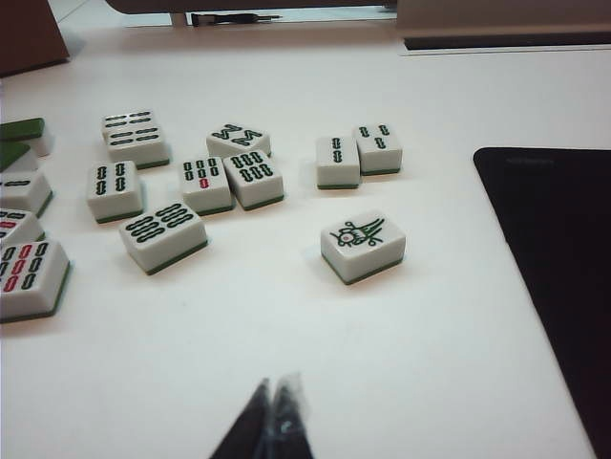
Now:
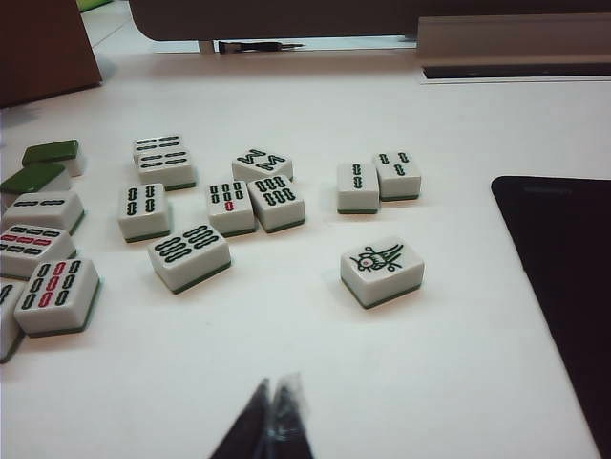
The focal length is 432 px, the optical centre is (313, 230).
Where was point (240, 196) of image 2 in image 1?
[215, 173]
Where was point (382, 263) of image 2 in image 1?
[363, 238]
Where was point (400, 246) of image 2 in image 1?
[381, 220]
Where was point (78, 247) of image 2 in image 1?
[47, 229]
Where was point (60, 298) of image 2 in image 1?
[27, 282]
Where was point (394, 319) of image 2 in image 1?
[376, 294]
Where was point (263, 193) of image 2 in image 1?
[240, 169]
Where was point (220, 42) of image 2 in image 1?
[193, 14]
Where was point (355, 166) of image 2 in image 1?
[335, 140]
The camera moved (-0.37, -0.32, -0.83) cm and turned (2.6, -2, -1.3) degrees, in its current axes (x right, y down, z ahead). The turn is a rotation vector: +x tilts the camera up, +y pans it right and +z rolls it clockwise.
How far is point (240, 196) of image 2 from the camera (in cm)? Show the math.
Match in image 1: (215, 173)
Lens distortion: small
With the camera's turn undone = (215, 173) rotated by (-2.6, 2, 1.3) degrees = (232, 191)
Disparity in x = 232 − 240 = -8 px, too small to triangulate
Depth ≈ 32.9 cm
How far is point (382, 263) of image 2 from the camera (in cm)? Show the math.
Match in image 1: (363, 238)
Lens distortion: small
With the camera's turn undone = (363, 238) rotated by (-2.6, 2, 1.3) degrees = (378, 259)
Disparity in x = 378 − 382 = -4 px, too small to triangulate
Depth ≈ 26.6 cm
